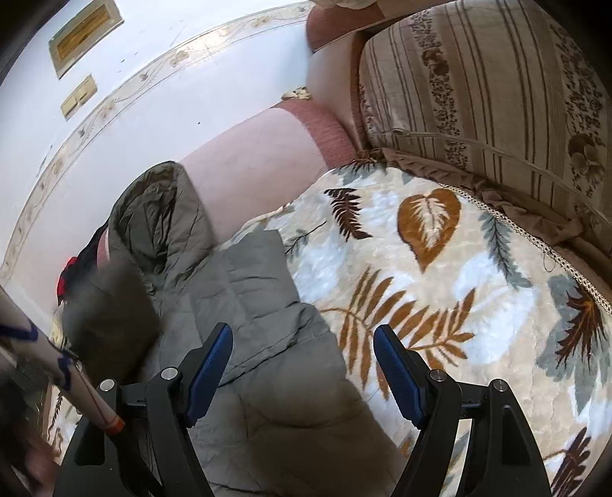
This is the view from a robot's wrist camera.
Q: Between the leaf-print blanket located at (x=440, y=268) and pixel (x=323, y=260), which is nearer the lens? Use a full sentence.
A: Of pixel (x=323, y=260) and the leaf-print blanket located at (x=440, y=268), nearest the camera position is the leaf-print blanket located at (x=440, y=268).
Q: Calculate the distance from the leaf-print blanket located at (x=440, y=268) to pixel (x=445, y=108). Use a full sentence.
A: The actual distance between the leaf-print blanket located at (x=440, y=268) and pixel (x=445, y=108) is close to 28.0 cm.
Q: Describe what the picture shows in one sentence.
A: A gripper with two blue-padded fingers is open over a grey hooded jacket lying on a leaf-print blanket, with cushions and a white wall behind.
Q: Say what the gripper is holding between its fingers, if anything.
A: Nothing
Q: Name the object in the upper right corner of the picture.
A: A striped, floral-patterned cushion
